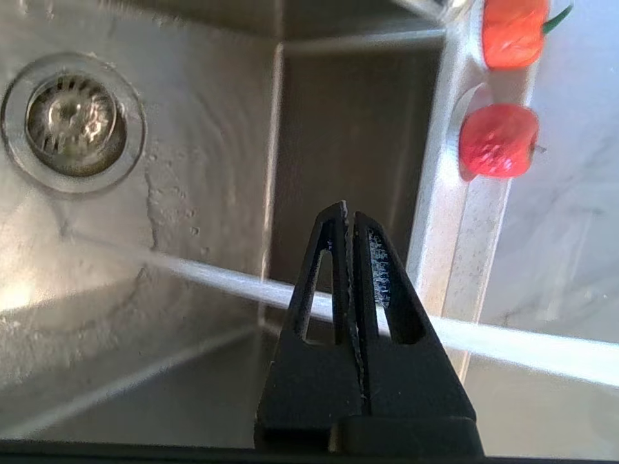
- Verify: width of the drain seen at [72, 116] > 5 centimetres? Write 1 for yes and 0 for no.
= 1
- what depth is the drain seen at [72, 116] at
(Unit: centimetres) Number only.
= 37.4
